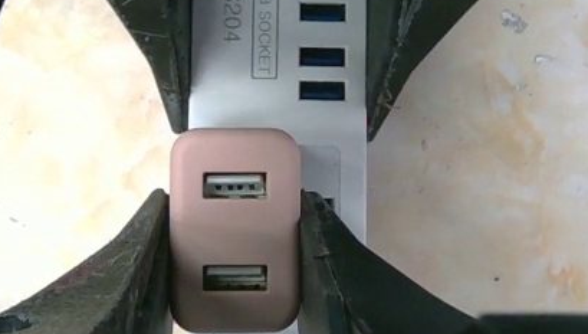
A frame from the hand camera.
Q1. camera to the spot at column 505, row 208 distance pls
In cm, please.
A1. 20.3 centimetres or so.

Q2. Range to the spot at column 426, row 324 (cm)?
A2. 7.6 centimetres, roughly.

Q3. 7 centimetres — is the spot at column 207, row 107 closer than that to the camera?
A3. no

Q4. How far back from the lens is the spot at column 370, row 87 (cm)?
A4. It's roughly 16.5 centimetres from the lens.

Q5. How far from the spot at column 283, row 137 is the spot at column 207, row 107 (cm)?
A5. Around 5.0 centimetres.

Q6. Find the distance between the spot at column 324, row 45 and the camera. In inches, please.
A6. Somewhere near 6.7 inches.

